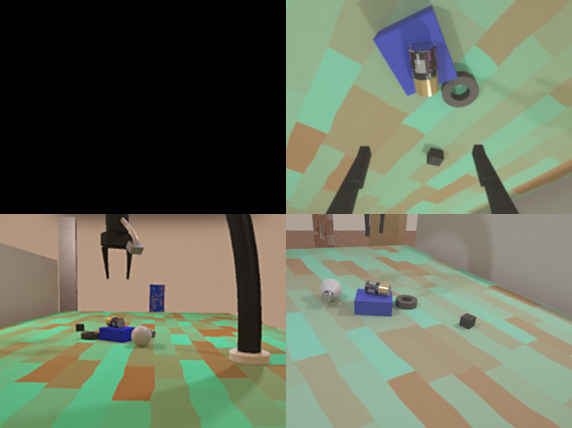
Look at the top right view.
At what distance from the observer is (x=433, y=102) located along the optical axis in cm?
33.1

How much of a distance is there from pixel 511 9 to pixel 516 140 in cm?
27.6

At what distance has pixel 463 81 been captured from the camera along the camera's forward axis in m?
0.283

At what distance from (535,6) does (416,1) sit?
15.7cm

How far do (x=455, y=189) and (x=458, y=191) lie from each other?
0.064 feet

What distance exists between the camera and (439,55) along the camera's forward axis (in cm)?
23.3

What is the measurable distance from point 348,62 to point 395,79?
0.251ft

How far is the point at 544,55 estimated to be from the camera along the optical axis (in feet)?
0.914

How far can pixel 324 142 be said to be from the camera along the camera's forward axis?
0.394 meters

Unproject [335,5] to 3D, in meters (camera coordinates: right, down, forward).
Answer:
(-0.122, -0.132, 0.229)

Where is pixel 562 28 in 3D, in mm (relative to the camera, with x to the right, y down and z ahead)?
(189, -111, 254)

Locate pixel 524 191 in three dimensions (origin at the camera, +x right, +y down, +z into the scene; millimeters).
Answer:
(293, 259, 552)

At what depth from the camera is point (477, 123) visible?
367 mm

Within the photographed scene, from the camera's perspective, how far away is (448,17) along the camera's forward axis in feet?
0.792

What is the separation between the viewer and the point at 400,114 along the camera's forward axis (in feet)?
1.140

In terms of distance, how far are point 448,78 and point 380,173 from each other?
13.91 inches

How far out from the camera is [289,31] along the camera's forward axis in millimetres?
247
